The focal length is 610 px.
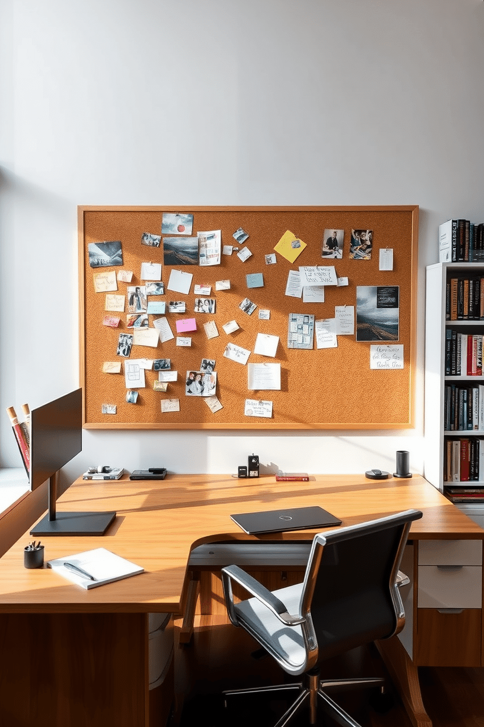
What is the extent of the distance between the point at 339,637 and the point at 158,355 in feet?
5.31

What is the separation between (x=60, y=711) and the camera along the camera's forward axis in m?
1.72

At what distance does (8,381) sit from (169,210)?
1.16 meters

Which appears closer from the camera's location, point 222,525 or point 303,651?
point 303,651

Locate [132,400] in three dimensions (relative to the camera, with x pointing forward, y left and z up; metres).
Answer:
(3.01, 0.55, -0.18)

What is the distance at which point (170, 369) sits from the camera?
119 inches

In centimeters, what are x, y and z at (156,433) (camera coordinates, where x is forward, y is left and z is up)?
(303, 43, -35)

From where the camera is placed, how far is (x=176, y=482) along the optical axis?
113 inches

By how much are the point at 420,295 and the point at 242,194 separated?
1.01 meters

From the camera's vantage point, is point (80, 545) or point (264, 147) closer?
point (80, 545)

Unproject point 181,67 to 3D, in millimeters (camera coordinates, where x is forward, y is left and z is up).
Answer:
(2930, 293, 1438)

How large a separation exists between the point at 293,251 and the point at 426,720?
6.58 ft

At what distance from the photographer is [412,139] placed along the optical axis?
2981mm

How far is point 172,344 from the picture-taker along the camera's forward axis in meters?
3.00

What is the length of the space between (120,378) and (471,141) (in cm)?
209

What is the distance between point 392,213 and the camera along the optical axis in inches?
117

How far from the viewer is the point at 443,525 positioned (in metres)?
2.26

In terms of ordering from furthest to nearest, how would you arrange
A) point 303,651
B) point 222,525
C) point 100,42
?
point 100,42 > point 222,525 > point 303,651

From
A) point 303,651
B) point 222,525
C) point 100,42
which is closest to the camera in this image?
point 303,651

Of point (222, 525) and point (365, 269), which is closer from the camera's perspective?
point (222, 525)

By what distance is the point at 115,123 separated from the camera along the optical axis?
294 centimetres

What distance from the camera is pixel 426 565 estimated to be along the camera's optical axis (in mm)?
2242

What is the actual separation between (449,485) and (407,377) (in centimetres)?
55
